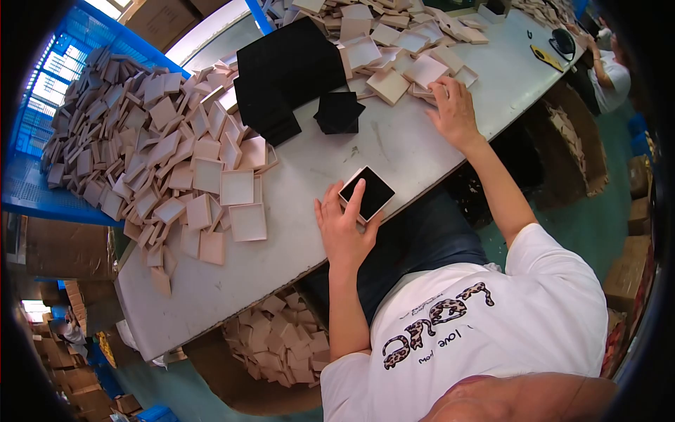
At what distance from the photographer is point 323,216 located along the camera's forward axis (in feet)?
1.307

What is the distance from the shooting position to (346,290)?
1.213 feet

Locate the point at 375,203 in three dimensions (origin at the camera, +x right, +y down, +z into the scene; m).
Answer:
(0.066, -0.015, 0.385)

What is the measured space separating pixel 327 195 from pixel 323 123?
5.38 inches

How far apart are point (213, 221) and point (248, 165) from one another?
0.153m

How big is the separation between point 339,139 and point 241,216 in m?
0.259

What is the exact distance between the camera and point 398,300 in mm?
369

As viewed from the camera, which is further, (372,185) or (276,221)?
(276,221)

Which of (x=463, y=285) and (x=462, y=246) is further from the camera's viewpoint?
(x=462, y=246)

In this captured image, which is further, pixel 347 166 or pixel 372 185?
pixel 347 166

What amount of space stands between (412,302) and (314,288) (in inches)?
13.26

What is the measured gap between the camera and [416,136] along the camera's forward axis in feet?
1.373

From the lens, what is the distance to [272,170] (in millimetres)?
456

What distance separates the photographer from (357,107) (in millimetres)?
374

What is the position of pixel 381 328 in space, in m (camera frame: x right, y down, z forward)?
(0.075, 0.202, 0.331)

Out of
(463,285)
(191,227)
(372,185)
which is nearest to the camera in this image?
(463,285)

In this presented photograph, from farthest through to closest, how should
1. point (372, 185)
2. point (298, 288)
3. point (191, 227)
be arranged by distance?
point (298, 288)
point (191, 227)
point (372, 185)

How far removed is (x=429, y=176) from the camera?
406 millimetres

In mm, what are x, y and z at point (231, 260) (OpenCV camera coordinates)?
(-241, 110, 444)

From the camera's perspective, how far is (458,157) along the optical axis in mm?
402

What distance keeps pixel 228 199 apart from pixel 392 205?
34.3cm

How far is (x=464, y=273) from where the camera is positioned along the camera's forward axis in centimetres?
33.8

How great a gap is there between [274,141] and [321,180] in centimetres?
13.7
